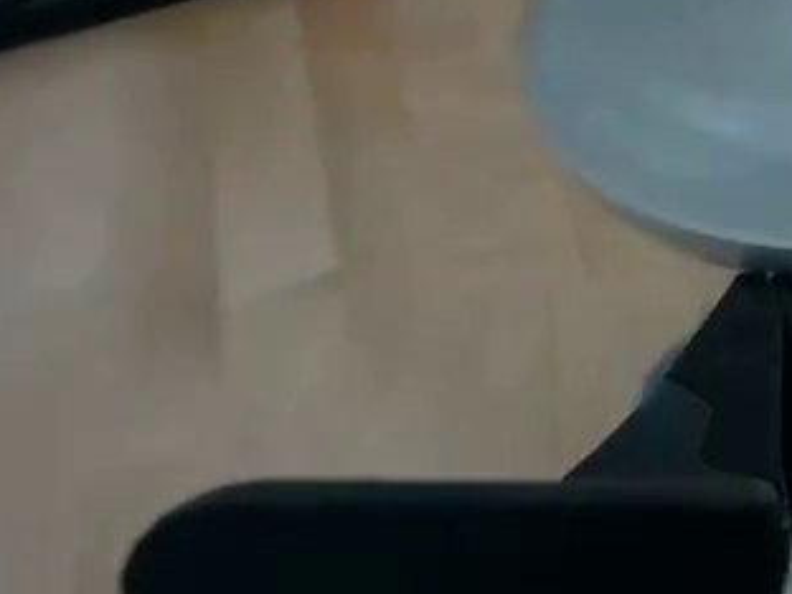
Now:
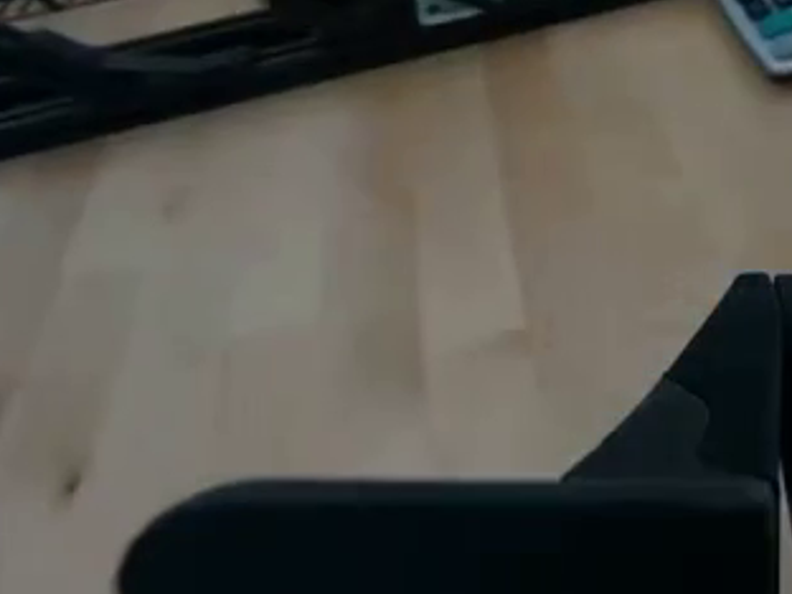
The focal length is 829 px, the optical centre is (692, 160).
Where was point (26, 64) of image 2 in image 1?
out of view
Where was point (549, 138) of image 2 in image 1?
[368, 67]
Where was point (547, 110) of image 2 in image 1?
[366, 38]
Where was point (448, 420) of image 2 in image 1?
[247, 374]
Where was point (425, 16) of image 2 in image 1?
out of view
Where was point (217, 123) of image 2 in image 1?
out of view
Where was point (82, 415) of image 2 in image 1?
out of view
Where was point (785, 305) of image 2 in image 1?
on the gripper
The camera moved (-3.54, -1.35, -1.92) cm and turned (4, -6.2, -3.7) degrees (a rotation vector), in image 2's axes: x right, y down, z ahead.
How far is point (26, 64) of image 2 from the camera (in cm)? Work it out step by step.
Match in image 1: out of view, so can't triangulate
Depth by eye ~ 44.2 cm
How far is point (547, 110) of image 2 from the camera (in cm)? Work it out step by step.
Match in image 1: (366, 38)
Lens distortion: small
With the camera's turn undone = (366, 38) rotated by (-4, 6.2, 3.7) degrees = (474, 83)
Shift in x = 474 - 547 = -73 px
Pixels from centre = 474 - 692 = -218 px
Depth = (focal length * move right - pixels from centre * move ahead) / shift = (829 * (-3.54) - (-218) * (-1.92)) / (-73) = (-2934.66 - 418.56) / (-73) = -3353.22 / (-73) = 45.9 cm
